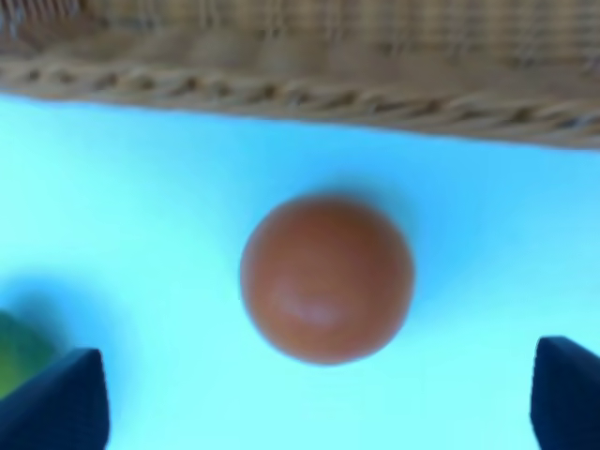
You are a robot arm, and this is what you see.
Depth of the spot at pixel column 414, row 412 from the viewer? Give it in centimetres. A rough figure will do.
Looks like 24 centimetres.

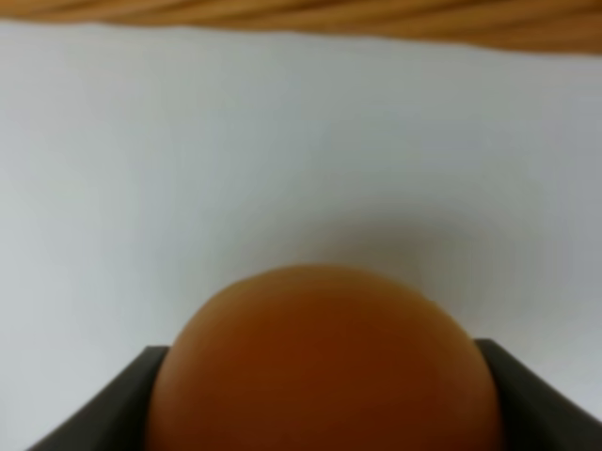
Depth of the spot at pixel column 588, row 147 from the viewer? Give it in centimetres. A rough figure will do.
Looks like 13 centimetres.

